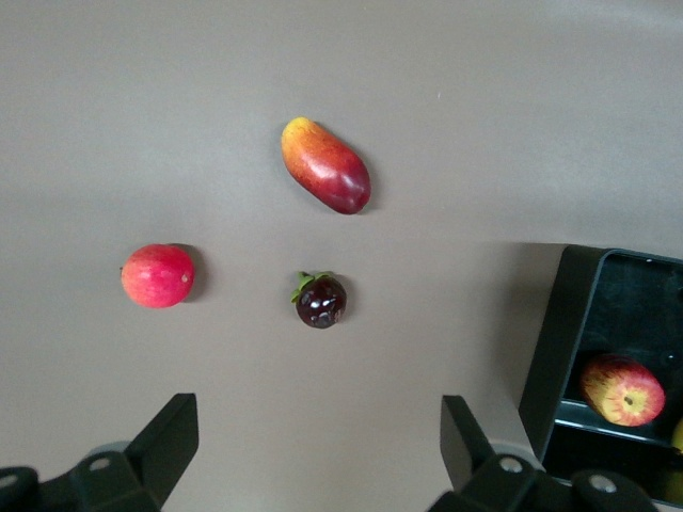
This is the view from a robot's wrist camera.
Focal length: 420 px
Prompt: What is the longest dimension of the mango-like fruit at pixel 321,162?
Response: 11.6cm

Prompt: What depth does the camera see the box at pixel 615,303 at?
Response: 47.8cm

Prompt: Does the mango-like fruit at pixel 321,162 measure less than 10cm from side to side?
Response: yes

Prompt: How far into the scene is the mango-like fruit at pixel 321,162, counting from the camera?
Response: 43.1cm

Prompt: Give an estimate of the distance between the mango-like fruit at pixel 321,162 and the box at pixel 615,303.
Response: 37.4cm

